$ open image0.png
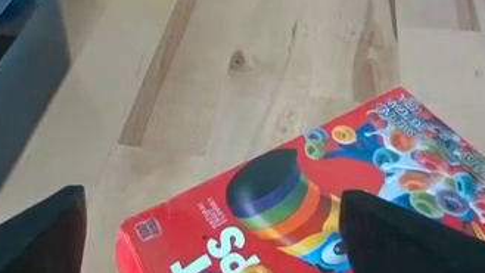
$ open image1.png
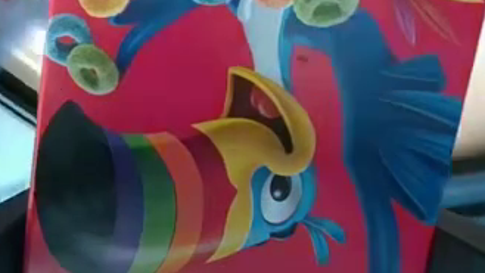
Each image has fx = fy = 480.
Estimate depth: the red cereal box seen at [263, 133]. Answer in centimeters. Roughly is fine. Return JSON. {"answer_cm": 8}
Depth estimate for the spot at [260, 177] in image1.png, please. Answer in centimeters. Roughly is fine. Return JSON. {"answer_cm": 8}
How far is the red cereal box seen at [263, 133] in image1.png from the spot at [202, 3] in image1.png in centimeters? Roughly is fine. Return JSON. {"answer_cm": 2}
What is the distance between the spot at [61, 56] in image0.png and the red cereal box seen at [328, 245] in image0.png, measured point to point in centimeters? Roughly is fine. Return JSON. {"answer_cm": 17}
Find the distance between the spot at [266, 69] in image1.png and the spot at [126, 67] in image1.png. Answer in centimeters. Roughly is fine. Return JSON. {"answer_cm": 2}
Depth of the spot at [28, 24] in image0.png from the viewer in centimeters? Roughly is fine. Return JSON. {"answer_cm": 20}
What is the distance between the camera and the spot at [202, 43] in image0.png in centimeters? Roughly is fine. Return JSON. {"answer_cm": 27}
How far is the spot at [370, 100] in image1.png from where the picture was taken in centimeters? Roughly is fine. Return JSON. {"answer_cm": 8}
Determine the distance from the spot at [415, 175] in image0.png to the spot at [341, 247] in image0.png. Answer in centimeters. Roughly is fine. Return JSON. {"answer_cm": 4}
